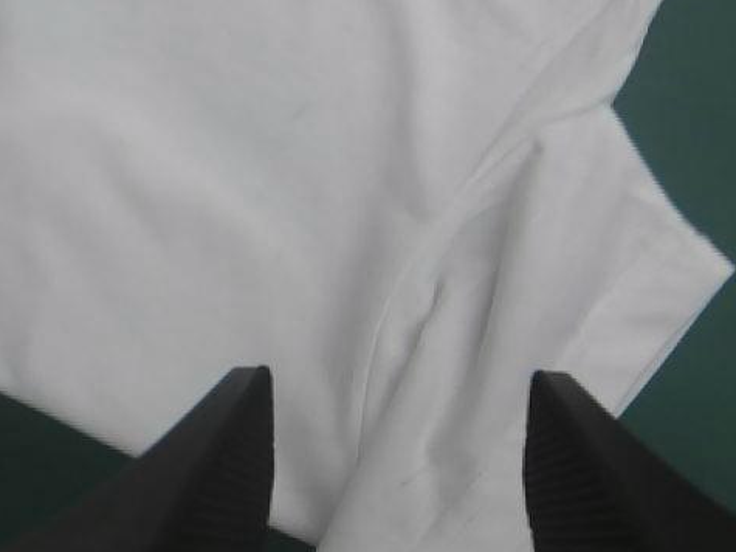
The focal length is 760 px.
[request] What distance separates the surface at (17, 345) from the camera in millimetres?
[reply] Around 273 millimeters
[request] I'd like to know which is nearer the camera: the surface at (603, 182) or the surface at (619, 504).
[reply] The surface at (619, 504)
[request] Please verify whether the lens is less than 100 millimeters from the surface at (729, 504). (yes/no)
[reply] No
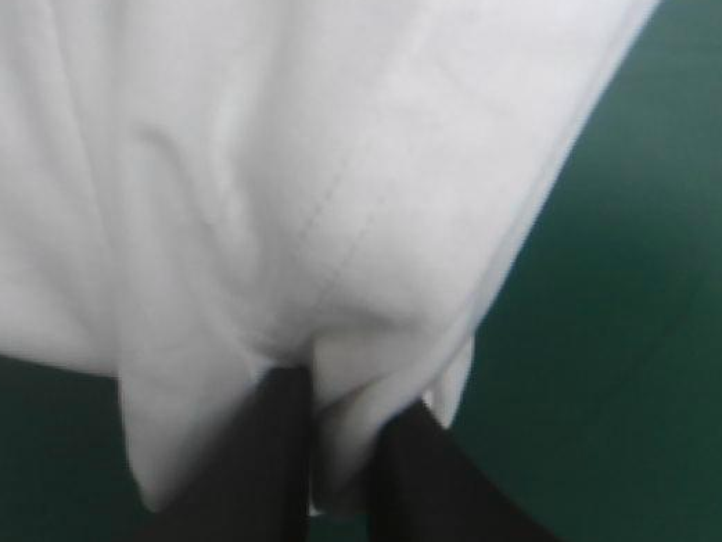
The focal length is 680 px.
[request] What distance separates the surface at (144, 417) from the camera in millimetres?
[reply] Around 122 millimeters
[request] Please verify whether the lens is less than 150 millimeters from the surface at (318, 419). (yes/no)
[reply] Yes
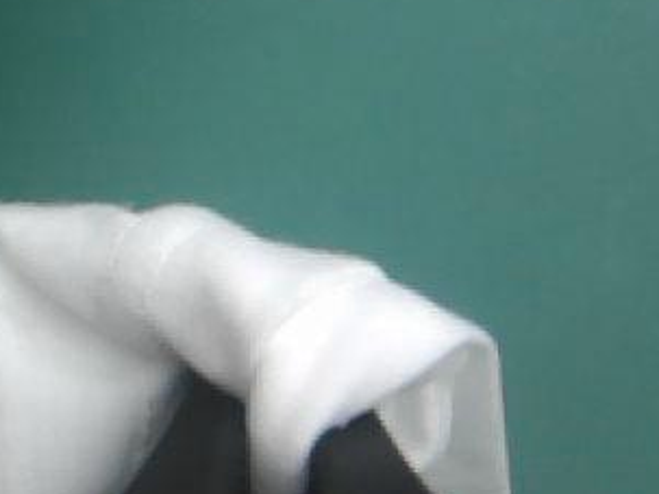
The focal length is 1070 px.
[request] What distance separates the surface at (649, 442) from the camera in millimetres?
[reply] Around 296 millimeters
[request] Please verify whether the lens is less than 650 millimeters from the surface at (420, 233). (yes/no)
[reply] Yes
